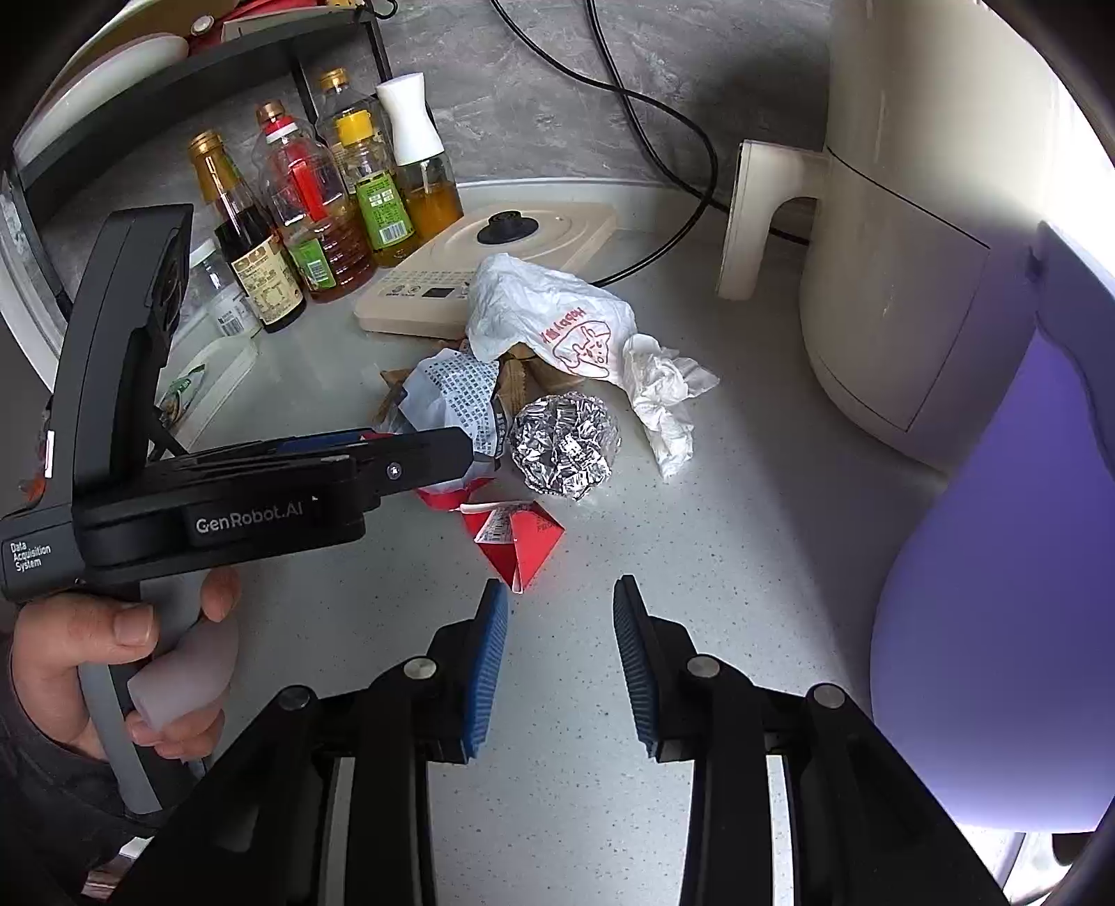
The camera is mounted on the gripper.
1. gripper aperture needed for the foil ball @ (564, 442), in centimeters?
4.7 cm.
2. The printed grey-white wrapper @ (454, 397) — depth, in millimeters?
176 mm.
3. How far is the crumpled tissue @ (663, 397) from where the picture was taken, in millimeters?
197 mm.
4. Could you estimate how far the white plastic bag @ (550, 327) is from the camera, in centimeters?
19.7 cm.
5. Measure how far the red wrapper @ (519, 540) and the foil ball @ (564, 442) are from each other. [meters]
0.045 m.
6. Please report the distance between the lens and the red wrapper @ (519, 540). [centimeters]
17.0 cm.
